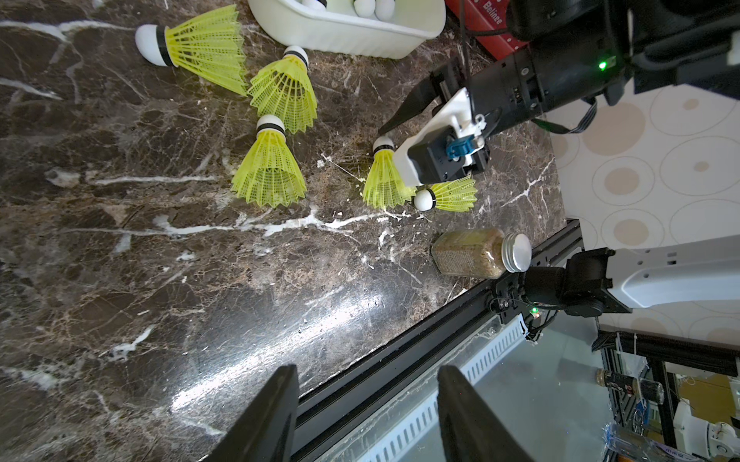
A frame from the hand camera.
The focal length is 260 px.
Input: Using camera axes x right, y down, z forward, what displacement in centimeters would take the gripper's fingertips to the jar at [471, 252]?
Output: (13.0, -2.5, 22.4)
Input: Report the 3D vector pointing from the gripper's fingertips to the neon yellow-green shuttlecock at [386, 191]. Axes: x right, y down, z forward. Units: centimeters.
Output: (2.6, -9.7, 23.4)
